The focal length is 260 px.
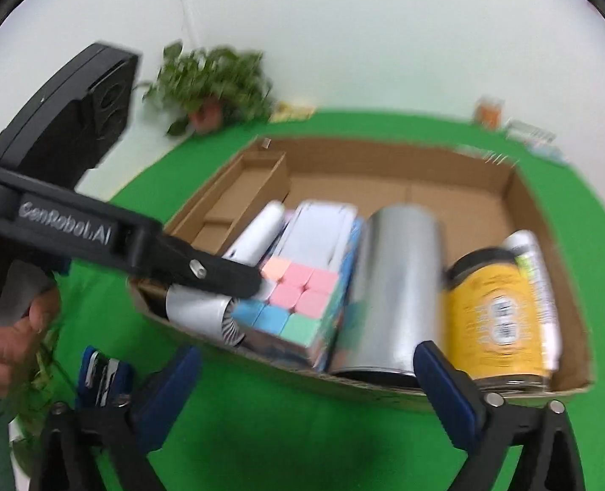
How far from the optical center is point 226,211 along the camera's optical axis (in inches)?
14.17

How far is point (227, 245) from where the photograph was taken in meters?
0.302

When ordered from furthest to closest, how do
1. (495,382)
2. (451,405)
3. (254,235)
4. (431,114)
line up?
1. (431,114)
2. (254,235)
3. (495,382)
4. (451,405)

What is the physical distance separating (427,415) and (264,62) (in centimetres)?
106.7

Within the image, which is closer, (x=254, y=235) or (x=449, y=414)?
(x=449, y=414)

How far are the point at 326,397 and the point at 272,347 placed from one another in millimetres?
92

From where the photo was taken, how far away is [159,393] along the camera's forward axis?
0.221ft

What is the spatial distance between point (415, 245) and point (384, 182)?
0.271 m

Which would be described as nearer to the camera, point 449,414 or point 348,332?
point 449,414

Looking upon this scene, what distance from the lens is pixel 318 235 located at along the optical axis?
0.299 m

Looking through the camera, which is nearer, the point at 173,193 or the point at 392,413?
the point at 392,413

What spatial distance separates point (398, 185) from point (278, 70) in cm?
69.8

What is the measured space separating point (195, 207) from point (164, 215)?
0.223 meters

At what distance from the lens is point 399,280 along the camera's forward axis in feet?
0.631

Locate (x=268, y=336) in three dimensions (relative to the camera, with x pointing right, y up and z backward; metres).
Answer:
(-0.024, -0.064, -0.175)

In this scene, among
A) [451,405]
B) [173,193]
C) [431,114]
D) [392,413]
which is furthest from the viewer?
[431,114]

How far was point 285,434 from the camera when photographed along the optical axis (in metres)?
0.200

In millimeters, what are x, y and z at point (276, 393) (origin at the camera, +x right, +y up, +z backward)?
(-26, -148, -232)

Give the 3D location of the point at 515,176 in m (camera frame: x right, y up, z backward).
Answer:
(0.362, 0.124, -0.324)

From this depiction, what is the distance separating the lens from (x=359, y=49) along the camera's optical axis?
670 millimetres

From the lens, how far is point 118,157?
65.8 centimetres

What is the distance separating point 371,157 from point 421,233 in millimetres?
263

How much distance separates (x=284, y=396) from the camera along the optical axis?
22.9 cm
